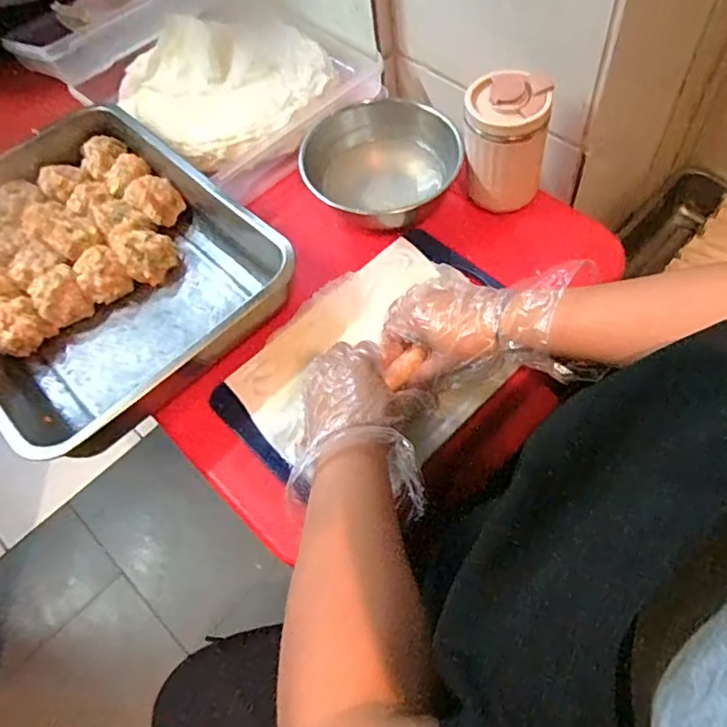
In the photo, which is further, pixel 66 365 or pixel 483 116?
pixel 66 365

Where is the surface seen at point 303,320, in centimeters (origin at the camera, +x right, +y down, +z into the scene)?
(-5.8, -4.3, 58.0)

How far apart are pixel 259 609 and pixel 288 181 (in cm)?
73.4

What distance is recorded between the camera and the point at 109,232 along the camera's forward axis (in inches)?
25.69

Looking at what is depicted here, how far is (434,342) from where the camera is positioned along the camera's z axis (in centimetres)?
46.6

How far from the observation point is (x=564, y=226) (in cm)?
60.5

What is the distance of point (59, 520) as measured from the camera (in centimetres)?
113.7

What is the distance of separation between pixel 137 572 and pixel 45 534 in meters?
0.20

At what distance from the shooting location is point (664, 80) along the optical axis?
0.83 metres

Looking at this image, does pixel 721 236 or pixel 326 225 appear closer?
pixel 326 225

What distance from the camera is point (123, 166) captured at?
26.80 inches

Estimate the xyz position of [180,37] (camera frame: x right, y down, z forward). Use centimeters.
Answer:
(-23.3, -42.4, 77.1)

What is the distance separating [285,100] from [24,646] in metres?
1.01

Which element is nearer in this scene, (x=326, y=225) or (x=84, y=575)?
(x=326, y=225)

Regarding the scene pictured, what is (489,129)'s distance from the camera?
532 mm

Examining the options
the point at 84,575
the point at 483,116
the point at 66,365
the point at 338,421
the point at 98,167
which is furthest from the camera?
the point at 84,575

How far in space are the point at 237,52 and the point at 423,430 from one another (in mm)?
569

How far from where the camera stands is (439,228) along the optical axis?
62.8 cm

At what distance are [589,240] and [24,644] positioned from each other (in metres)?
1.14

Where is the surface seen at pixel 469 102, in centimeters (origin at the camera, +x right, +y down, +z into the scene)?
(10.5, -25.3, 54.2)

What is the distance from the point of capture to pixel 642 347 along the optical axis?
36.1 centimetres

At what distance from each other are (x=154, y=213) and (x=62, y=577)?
0.78 metres

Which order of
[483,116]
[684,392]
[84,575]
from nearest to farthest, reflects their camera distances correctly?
[684,392], [483,116], [84,575]
